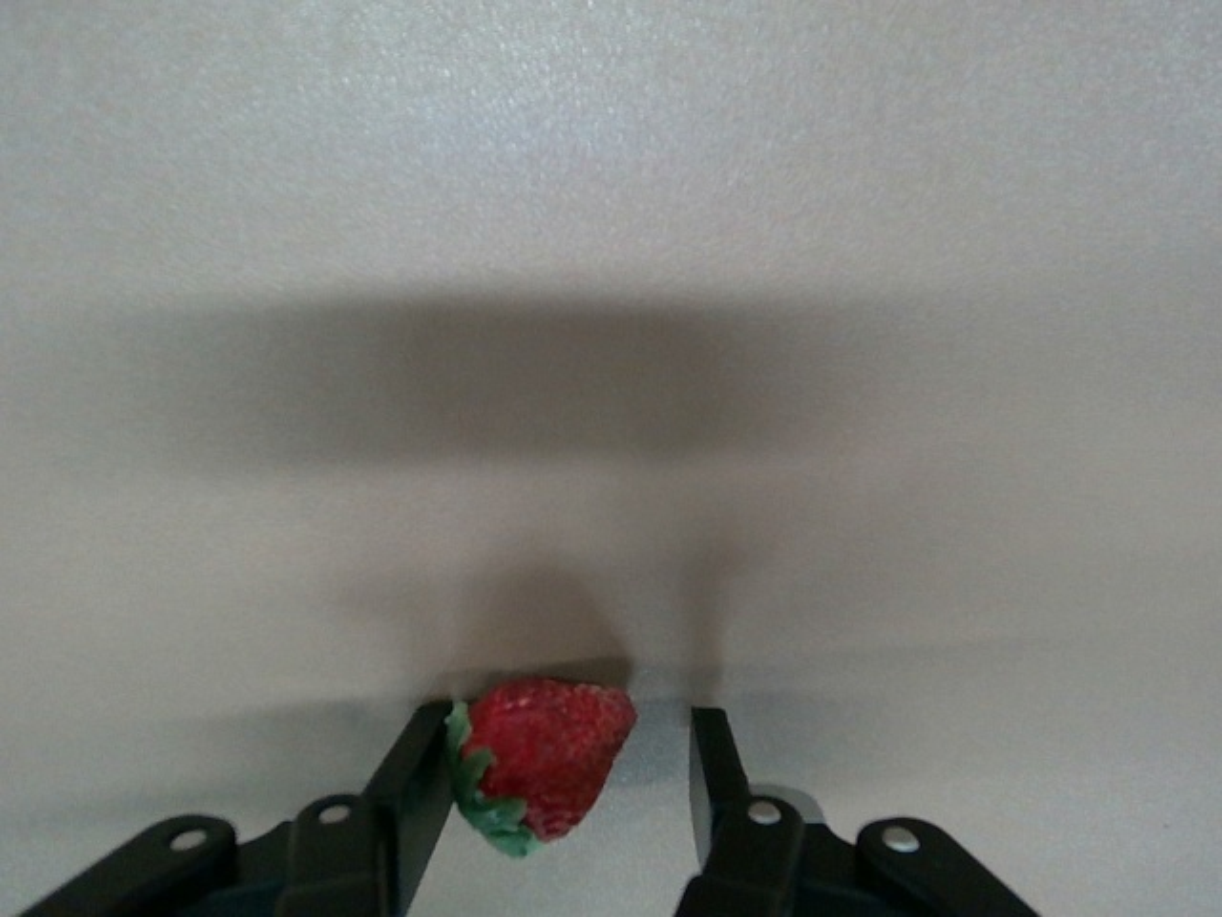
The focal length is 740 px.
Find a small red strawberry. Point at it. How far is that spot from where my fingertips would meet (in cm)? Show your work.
Where the fingertips would meet: at (570, 746), depth ≈ 16.4 cm
Small red strawberry: at (537, 746), depth ≈ 13.1 cm
Ahead = object depth − fingertip depth = 13.1 − 16.4 = -3.3 cm
Right of the fingertips ≈ -0.4 cm
Down from the fingertips ≈ -1.3 cm
Total distance = √(ahead² + right² + down²) = √((-3.3)² + (-0.4)² + (-1.3)²) = 3.6 cm
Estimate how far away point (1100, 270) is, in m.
0.132
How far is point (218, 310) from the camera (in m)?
0.123
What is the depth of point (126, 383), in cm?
12.5
